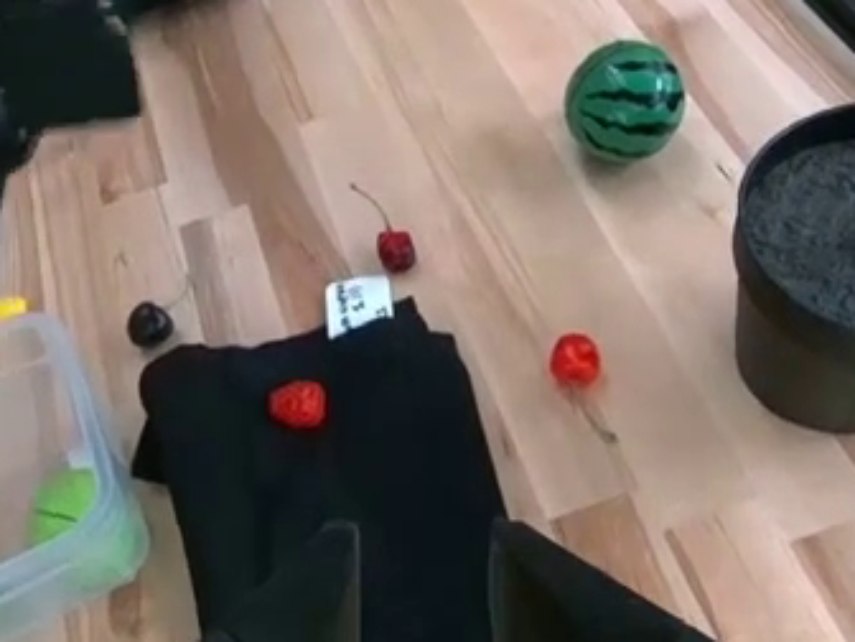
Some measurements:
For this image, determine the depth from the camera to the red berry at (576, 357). 39.0cm.
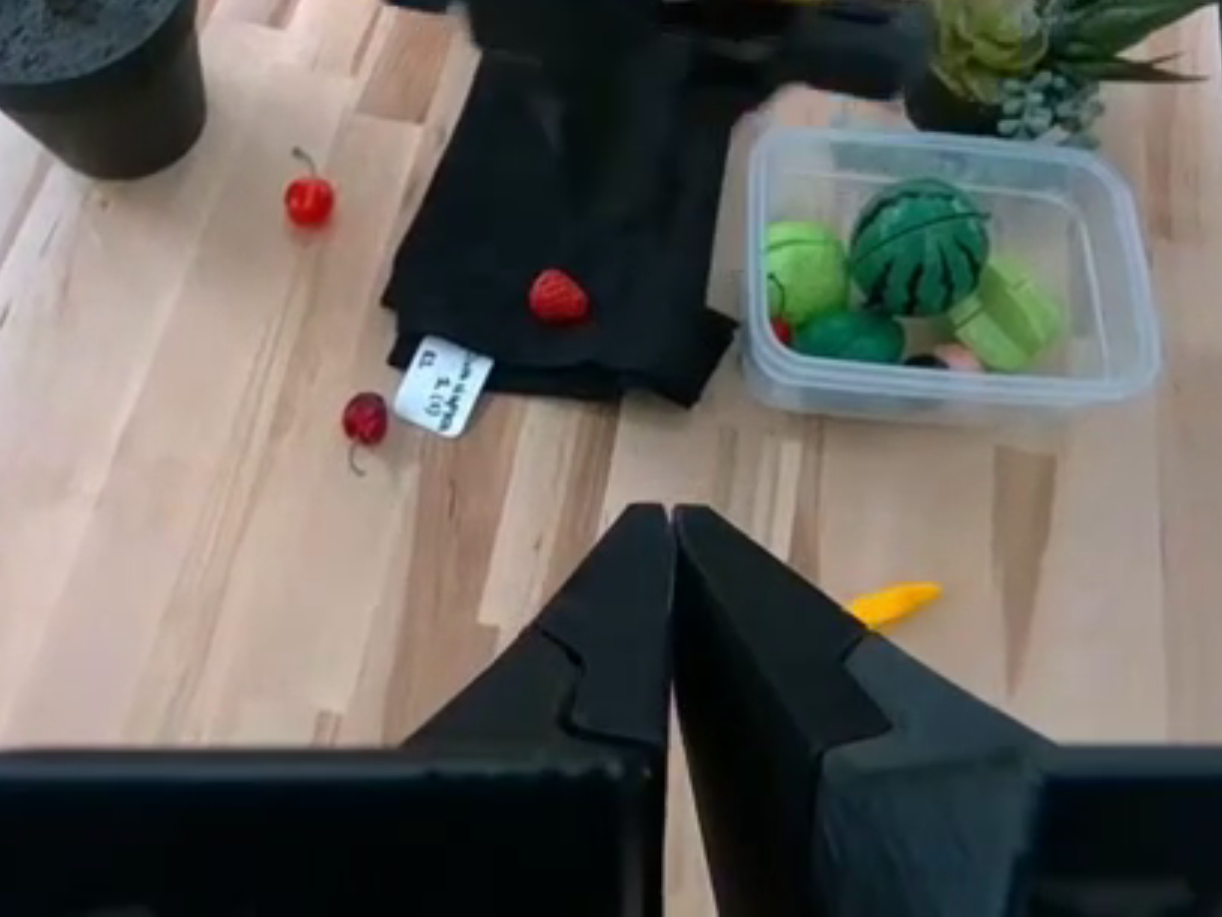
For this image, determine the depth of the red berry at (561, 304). 46.4cm.
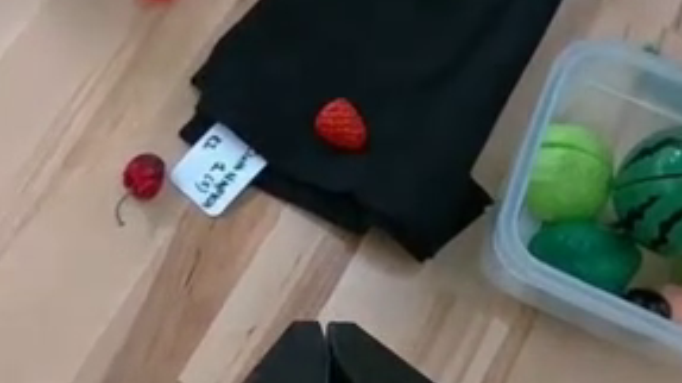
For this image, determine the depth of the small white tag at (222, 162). 41.2cm.
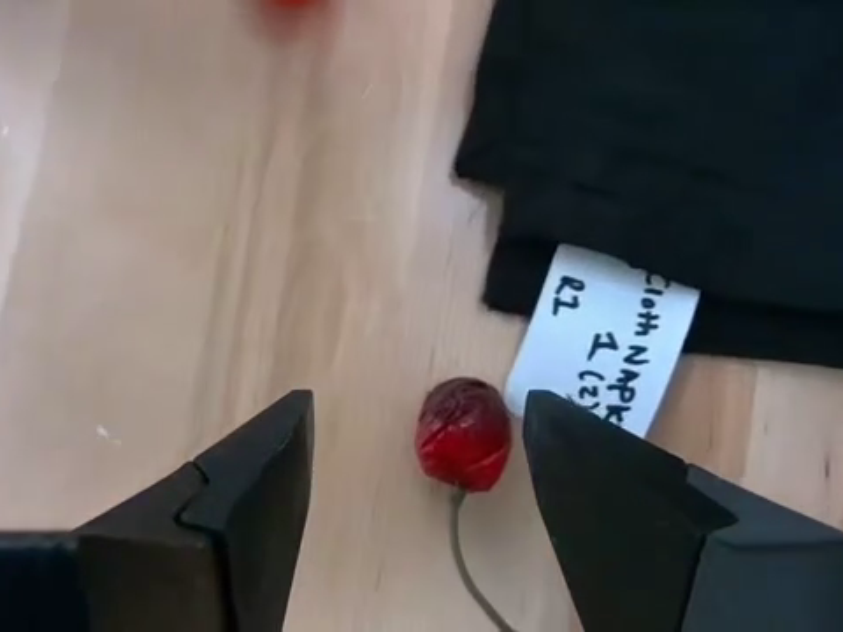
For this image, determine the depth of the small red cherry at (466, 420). 12.0cm.
